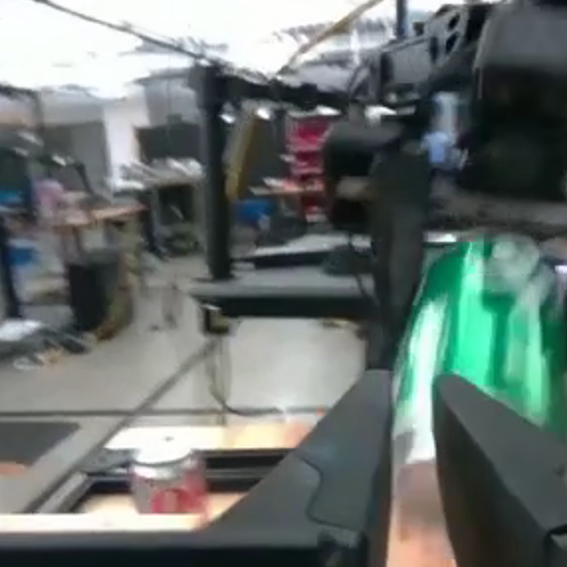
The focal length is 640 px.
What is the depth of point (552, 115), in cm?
29.5
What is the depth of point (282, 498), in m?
0.06
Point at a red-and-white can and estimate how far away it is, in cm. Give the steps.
Pixel: (165, 468)
Opposite edges: (131, 475), (205, 475)
Size in pixels = 205 - 131 = 74 px
Real size: about 6.4 cm
Depth = focal length * real size / size in pixels = 640 * 6.4 / 74 = 55.4 cm
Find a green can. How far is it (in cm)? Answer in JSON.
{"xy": [488, 334], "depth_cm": 22.5}
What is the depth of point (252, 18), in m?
4.79
